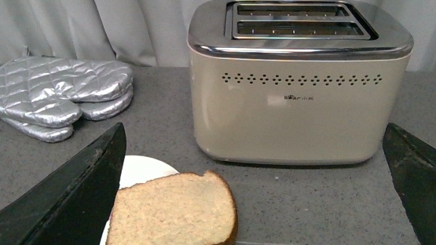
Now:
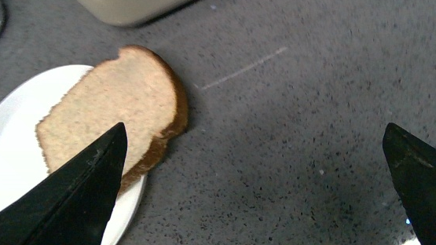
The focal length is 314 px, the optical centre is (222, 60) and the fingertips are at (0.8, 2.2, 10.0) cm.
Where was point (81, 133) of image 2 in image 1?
[148, 213]
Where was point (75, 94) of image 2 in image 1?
[158, 184]
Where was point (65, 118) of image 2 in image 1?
[141, 197]
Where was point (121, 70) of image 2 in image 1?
[200, 185]
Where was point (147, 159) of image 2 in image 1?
out of view
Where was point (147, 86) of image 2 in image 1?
[214, 207]
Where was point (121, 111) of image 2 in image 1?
[187, 214]
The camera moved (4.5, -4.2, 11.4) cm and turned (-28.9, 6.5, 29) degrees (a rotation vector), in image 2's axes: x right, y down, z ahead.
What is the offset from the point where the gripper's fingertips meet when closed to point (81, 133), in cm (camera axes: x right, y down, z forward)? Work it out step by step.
In image 1: (148, 213)
Lens distortion: small
With the camera's turn undone = (148, 213) rotated by (28.9, -6.5, -29) degrees = (160, 74)
Parallax in x = 160 - 81 = 79 px
Pixels from centre = 160 - 222 = -62 px
Depth = (focal length * move right - pixels from centre * move ahead) / parallax = (314 * 4.5 - (-62) * 11.4) / 79 = (1413 - (-706.8)) / 79 = 2119.8 / 79 = 26.8 cm
Right of the camera ~ -12.2 cm
Down from the camera ~ 6.2 cm
Offset = (right, down, depth) - fingertips = (-12.2, 6.2, 26.8) - (0.8, 2.2, 10.0) = (-13.0, 4.0, 16.8) cm
If I closed now, would that point be between the fingertips? no
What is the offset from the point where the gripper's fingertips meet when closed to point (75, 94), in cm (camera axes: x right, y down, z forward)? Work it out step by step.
In image 1: (158, 184)
Lens distortion: small
With the camera's turn undone = (158, 184) rotated by (28.9, -6.5, -29) degrees = (154, 50)
Parallax in x = 154 - 75 = 79 px
Pixels from centre = 154 - 222 = -68 px
Depth = (focal length * move right - pixels from centre * move ahead) / parallax = (314 * 4.5 - (-68) * 11.4) / 79 = (1413 - (-775.2)) / 79 = 2188.2 / 79 = 27.7 cm
Right of the camera = (x - centre x) * depth / focal length = (75 - 222) * 27.7 / 314 = -13.0 cm
Down from the camera = (y - centre y) * depth / focal length = (94 - 60) * 27.7 / 314 = 3.0 cm
Offset = (right, down, depth) - fingertips = (-13.0, 3.0, 27.7) - (0.8, 2.2, 10.0) = (-13.8, 0.8, 17.7) cm
If I closed now, would that point be between the fingertips? no
